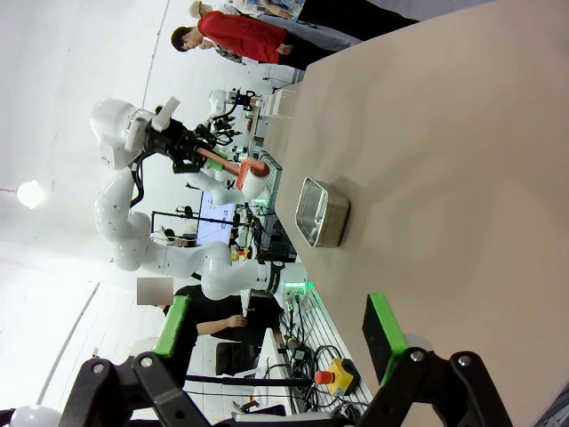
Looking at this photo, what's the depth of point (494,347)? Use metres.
0.265
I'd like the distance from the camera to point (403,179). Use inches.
19.0
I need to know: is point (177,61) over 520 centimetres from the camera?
No.
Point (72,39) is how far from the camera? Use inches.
113.3
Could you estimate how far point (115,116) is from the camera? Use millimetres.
624
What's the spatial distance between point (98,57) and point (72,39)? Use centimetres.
48.3
